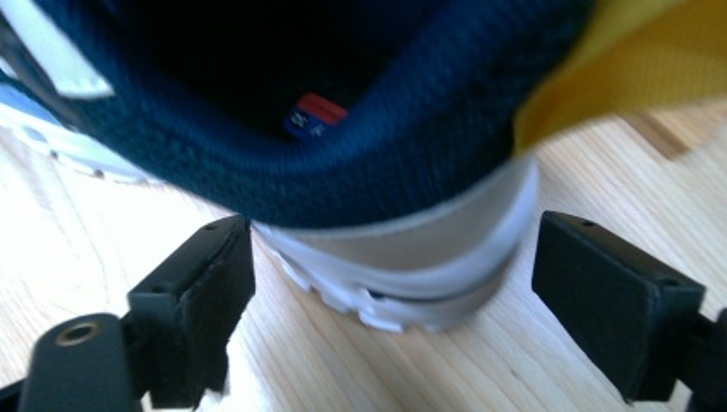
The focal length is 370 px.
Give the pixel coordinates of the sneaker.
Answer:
(386, 172)

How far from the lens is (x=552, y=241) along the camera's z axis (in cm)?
8.6

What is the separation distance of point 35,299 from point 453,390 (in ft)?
0.477

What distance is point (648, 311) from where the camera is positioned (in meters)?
0.060

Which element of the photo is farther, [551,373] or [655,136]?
[655,136]

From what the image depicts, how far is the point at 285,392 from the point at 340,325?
2.7 cm

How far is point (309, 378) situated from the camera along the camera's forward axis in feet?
0.398

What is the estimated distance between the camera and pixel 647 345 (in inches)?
2.42

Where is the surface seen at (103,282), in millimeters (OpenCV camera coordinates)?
(-91, 27, 129)

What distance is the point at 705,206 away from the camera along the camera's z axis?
137 mm

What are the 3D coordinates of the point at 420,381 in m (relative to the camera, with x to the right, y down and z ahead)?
(0.019, 0.057, 0.121)

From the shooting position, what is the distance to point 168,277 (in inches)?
2.48

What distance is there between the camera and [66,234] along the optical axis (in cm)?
13.4

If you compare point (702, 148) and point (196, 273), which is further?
point (702, 148)

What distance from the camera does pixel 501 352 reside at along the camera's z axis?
12.3 centimetres

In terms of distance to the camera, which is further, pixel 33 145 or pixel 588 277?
pixel 33 145

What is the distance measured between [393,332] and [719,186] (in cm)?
13.4

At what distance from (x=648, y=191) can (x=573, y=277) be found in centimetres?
8.8
